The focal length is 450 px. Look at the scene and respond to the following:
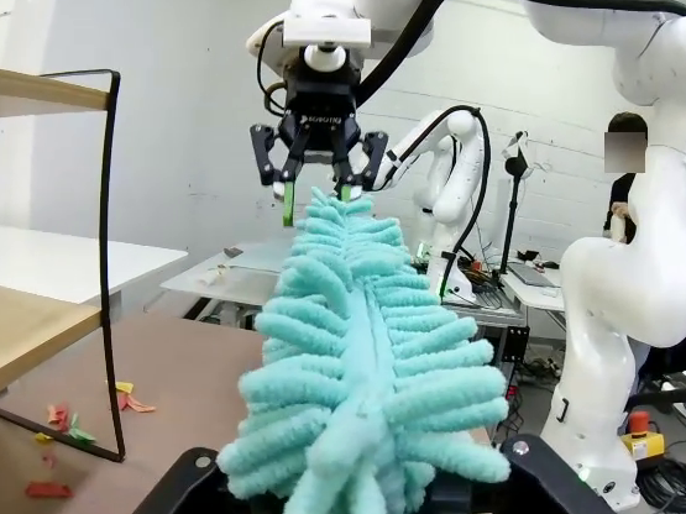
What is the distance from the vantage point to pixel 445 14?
2985mm

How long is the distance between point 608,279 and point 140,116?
247.5 centimetres

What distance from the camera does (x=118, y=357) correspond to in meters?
0.581

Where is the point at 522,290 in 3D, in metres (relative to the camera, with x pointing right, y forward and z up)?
(0.735, 1.737, -0.135)

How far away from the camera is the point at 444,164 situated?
2.335 meters

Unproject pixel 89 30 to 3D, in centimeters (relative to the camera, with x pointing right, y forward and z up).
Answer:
(-114.2, 162.8, 104.7)

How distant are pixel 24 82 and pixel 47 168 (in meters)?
1.720

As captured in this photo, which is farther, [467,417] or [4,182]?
[4,182]

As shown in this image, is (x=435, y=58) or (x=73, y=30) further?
(x=435, y=58)

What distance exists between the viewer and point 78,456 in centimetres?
36.2

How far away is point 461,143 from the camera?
5.254ft

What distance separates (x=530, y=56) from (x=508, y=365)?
8.429 ft

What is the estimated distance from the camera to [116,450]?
389 millimetres

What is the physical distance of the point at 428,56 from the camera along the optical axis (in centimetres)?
305.5

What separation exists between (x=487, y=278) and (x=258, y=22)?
8.309ft

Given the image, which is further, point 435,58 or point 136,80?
point 435,58

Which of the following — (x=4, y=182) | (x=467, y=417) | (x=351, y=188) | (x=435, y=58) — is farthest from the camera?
(x=435, y=58)

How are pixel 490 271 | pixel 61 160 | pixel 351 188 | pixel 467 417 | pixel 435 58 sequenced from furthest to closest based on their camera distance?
pixel 435 58 > pixel 490 271 > pixel 61 160 > pixel 351 188 > pixel 467 417

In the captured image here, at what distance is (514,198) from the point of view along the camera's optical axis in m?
2.009

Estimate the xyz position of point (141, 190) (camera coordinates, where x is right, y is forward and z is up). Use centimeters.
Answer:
(-118.8, 245.2, 39.9)

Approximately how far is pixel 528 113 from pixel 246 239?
2376 mm

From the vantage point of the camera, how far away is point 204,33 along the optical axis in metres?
2.910

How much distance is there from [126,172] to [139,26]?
0.822 m
